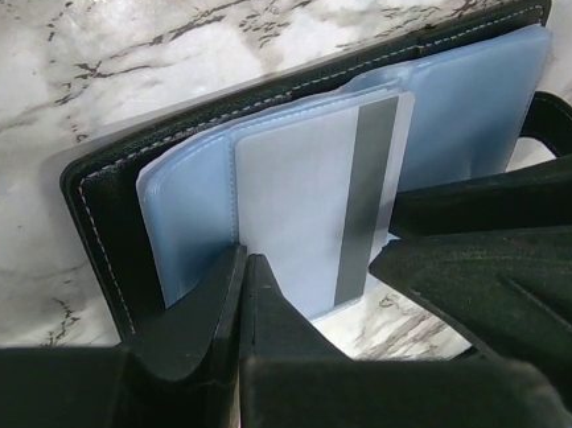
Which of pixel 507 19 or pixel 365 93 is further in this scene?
pixel 507 19

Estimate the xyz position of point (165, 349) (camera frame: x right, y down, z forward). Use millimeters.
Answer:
(-18, 20, 78)

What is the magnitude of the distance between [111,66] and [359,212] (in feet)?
0.298

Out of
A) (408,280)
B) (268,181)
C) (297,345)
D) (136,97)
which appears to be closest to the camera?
(297,345)

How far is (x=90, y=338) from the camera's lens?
14.5 cm

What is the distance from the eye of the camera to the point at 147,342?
0.081 metres

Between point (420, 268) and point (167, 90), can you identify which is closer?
point (167, 90)

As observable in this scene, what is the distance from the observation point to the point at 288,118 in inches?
5.02

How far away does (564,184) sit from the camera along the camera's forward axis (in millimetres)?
157

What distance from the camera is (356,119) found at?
138 millimetres

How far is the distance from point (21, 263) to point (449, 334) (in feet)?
0.895

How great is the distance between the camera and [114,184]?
0.368 feet

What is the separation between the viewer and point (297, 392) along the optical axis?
0.032m

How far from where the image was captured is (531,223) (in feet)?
0.549

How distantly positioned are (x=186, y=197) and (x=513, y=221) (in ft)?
0.350

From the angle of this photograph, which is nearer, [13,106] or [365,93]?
[13,106]

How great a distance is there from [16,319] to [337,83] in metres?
0.101

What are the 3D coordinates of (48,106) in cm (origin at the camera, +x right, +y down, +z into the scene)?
(-4.7, -2.1, 9.9)

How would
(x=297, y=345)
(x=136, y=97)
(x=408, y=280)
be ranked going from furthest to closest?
1. (x=408, y=280)
2. (x=136, y=97)
3. (x=297, y=345)

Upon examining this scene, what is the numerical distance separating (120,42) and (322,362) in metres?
0.087

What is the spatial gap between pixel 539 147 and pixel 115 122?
7.85 inches

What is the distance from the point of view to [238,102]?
0.122 metres

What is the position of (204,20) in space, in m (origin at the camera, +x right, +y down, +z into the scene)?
(-0.017, -0.041, 0.107)
